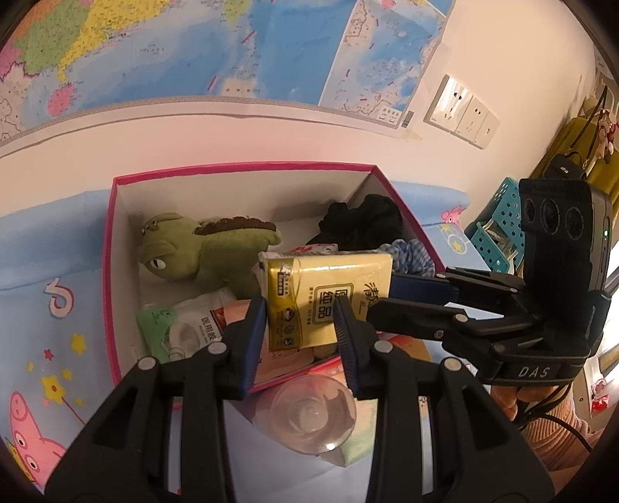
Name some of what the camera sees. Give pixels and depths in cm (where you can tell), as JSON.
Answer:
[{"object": "clear plastic cup", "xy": [311, 416]}, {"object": "blue cartoon-print cloth", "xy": [46, 293]}, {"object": "yellow bag", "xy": [572, 151]}, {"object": "pink-rimmed box", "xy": [240, 170], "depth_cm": 20.4}]

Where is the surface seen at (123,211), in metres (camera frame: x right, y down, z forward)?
(-0.155, -0.029, 0.167)

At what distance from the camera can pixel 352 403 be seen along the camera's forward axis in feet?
0.33

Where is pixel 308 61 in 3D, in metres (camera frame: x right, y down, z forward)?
(0.008, -0.178, 0.182)

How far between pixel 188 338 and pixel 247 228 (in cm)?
10.6

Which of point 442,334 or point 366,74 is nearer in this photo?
point 442,334

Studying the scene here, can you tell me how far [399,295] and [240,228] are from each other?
138mm

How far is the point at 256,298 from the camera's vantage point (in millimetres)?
117

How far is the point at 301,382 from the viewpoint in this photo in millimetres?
100

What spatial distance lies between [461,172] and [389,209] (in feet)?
1.15

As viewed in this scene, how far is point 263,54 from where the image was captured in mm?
164

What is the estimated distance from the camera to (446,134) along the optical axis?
0.32 metres

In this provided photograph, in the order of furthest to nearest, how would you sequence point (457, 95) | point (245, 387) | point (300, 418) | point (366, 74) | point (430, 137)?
point (430, 137)
point (457, 95)
point (366, 74)
point (300, 418)
point (245, 387)

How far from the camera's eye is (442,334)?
0.313ft

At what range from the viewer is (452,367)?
0.204ft

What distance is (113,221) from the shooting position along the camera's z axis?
0.457ft

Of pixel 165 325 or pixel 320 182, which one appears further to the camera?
pixel 320 182

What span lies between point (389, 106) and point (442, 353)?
1.087ft
